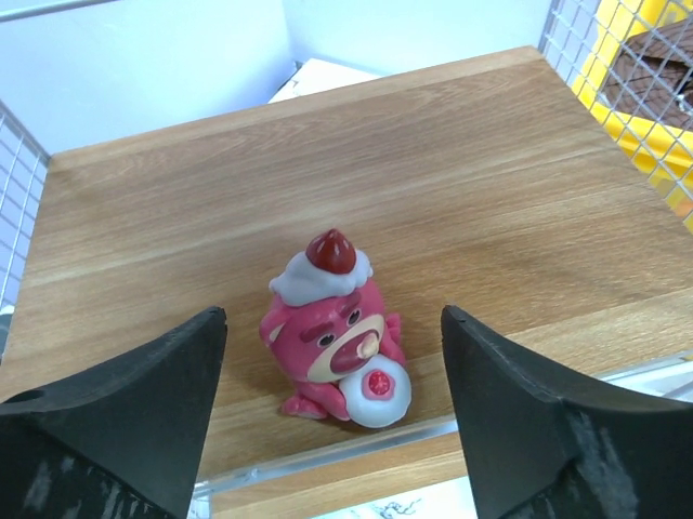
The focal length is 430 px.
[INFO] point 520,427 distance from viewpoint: 8.2 centimeters
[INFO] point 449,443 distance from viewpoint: 36.0 centimeters
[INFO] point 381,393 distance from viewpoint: 12.9 centimeters
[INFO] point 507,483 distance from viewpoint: 8.9 centimeters
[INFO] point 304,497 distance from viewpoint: 34.7 centimeters
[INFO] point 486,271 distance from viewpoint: 17.4 centimeters
